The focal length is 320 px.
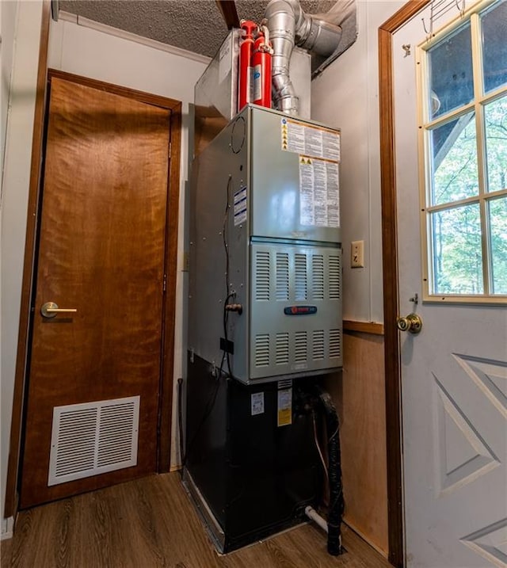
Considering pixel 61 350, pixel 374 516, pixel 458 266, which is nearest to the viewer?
pixel 458 266

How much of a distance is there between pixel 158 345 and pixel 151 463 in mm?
707

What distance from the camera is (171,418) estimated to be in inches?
79.3

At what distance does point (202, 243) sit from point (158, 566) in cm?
146

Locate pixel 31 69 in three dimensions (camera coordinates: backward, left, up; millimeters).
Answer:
(-1488, 1034, 999)

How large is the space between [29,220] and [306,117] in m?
1.46

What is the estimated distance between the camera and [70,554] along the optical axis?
53.3 inches

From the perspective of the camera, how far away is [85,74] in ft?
6.28

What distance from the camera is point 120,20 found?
6.28ft

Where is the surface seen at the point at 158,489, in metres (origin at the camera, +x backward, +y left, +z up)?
(-1.81, 0.54, -1.16)

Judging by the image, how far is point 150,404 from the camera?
6.47 feet

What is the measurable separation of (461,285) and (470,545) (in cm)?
87

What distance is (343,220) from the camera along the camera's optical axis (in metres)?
1.65

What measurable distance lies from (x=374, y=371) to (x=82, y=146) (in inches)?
77.5

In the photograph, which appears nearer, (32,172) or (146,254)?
(32,172)

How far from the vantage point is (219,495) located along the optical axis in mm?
1454

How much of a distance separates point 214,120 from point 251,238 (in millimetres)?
868

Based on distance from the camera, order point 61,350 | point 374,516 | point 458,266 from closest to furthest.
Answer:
point 458,266, point 374,516, point 61,350

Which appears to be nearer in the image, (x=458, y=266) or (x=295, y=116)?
(x=458, y=266)

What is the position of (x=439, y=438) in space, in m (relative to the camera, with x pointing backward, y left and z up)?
(-1.18, -0.69, -0.57)

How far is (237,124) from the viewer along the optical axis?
1.42m

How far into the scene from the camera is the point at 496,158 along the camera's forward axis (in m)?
1.05
